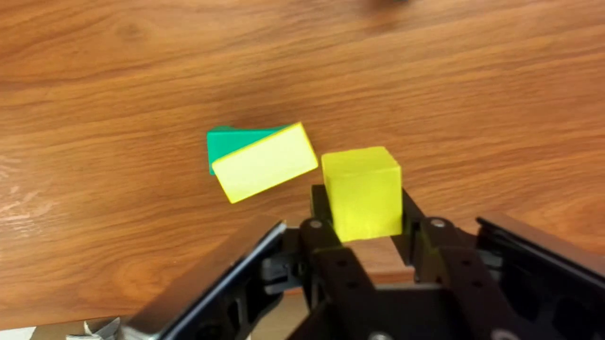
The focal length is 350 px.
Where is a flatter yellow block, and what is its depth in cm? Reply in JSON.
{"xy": [276, 158], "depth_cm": 18.5}
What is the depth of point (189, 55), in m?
0.24
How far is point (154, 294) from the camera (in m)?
0.29
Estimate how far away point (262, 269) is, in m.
0.11
